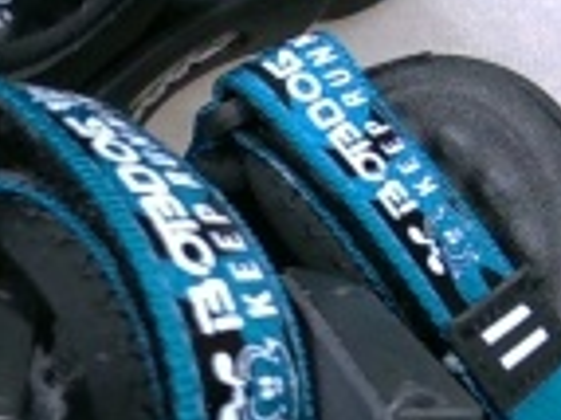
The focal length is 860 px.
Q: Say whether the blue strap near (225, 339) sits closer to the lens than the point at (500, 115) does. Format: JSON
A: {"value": true}
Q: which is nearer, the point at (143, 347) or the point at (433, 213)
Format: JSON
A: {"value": "point at (143, 347)"}
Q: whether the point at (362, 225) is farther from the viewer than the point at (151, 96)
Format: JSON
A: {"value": false}
